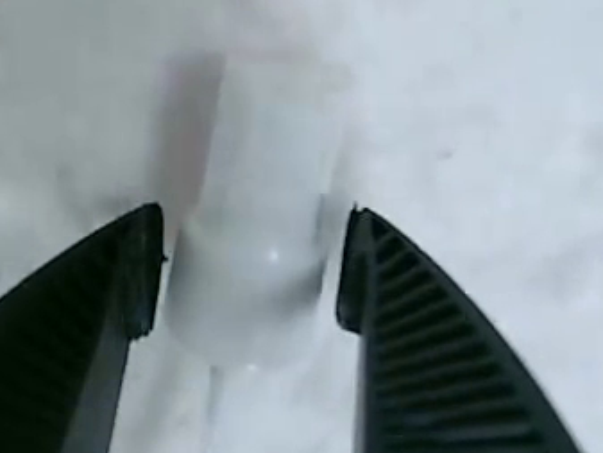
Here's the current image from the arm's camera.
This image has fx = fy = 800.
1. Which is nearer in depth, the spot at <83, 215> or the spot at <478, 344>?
the spot at <478, 344>
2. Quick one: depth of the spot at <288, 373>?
about 14.4 cm
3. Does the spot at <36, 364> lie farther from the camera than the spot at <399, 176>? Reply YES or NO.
NO
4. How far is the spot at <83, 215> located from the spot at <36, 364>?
about 3.8 cm
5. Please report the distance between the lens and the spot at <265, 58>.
about 11.8 cm
